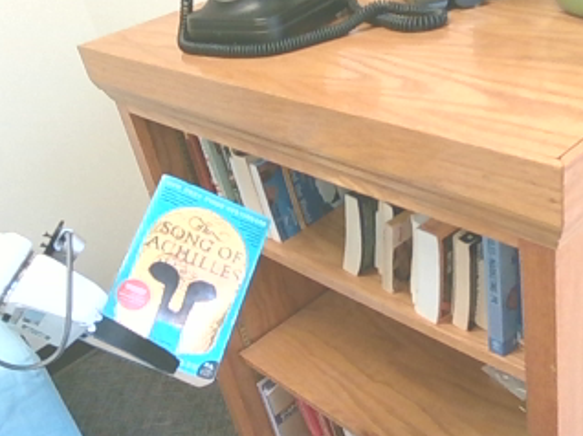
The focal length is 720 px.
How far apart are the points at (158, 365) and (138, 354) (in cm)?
2.4
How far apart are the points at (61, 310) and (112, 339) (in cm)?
9.3
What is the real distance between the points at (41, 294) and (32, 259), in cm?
3.7
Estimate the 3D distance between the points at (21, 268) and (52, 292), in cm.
3.9
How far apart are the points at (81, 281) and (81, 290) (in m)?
0.009
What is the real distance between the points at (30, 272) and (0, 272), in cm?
2.3
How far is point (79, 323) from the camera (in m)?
0.652
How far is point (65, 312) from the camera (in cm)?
64.0
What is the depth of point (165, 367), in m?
0.752
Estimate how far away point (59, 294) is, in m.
0.642
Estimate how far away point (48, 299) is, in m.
0.637
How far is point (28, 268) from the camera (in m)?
0.645
